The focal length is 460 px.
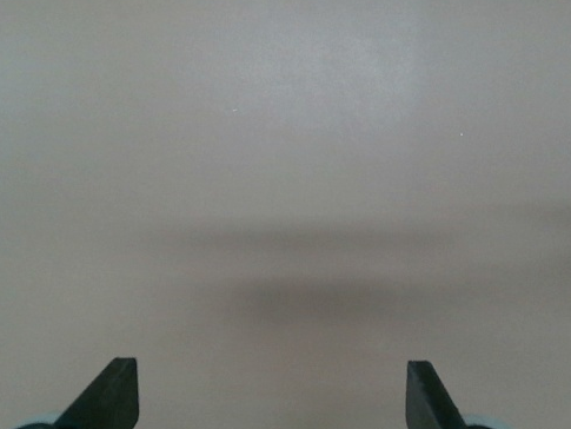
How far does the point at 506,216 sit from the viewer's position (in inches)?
21.49

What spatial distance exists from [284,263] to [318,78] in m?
0.231

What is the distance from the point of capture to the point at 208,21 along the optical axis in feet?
1.761

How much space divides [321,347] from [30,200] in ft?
1.370

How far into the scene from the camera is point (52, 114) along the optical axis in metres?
0.571

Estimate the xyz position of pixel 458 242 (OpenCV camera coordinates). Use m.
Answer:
(0.213, 0.034, 0.556)

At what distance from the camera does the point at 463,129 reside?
0.534 m

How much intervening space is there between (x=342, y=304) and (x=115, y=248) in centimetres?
29.7

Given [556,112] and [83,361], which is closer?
[556,112]

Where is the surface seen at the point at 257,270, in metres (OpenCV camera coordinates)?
(-0.035, 0.070, 0.582)

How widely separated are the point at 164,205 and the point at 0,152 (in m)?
0.219

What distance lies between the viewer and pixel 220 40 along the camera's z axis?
539mm

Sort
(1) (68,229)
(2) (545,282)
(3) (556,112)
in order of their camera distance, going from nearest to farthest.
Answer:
(3) (556,112) → (2) (545,282) → (1) (68,229)

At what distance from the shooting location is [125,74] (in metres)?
0.555

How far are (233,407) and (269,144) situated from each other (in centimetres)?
34.8

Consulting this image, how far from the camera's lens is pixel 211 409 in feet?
2.025

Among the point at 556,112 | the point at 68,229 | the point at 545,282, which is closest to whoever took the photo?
the point at 556,112

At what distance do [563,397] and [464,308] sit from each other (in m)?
0.177

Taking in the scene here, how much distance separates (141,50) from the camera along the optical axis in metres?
0.549

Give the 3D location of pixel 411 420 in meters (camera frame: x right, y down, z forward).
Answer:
(0.040, 0.066, 0.147)

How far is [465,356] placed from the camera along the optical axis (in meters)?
0.578

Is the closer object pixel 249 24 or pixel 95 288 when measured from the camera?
pixel 249 24

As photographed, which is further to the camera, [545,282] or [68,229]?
[68,229]
